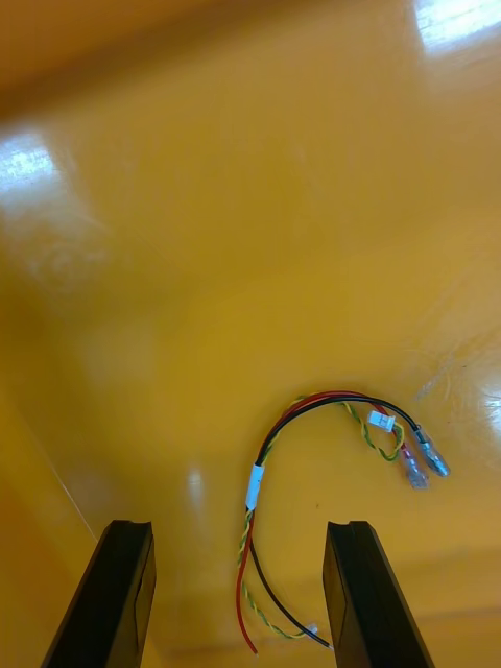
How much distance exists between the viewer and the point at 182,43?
115 mm

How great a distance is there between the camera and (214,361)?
153 millimetres

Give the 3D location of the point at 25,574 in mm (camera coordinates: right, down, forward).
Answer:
(-82, 91, 154)

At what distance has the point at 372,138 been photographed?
122mm

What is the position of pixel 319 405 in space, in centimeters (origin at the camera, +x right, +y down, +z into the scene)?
(2.9, 2.7, 15.5)

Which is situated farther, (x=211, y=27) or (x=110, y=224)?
(x=110, y=224)

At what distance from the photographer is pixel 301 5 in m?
0.11

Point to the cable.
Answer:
[255,487]

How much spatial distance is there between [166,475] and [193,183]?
0.389 feet

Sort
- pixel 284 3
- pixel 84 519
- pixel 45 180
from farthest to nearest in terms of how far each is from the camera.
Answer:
pixel 84 519
pixel 45 180
pixel 284 3

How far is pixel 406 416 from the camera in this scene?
0.513ft

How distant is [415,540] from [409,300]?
11.3 centimetres

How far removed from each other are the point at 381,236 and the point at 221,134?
0.195ft

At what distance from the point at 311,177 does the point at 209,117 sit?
0.04m

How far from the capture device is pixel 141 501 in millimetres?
182

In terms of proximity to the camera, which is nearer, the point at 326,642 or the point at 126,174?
the point at 126,174

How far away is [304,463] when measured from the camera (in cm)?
16.9

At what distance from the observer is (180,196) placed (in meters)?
0.13
